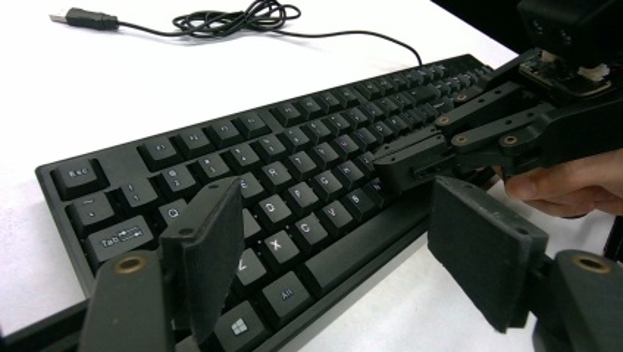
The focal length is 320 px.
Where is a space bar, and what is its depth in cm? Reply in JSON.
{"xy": [328, 269], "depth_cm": 14.9}
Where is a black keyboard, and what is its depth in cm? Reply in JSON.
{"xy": [329, 225], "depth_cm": 16.6}
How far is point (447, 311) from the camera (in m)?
0.17
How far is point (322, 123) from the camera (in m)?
0.21
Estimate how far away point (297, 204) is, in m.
0.17
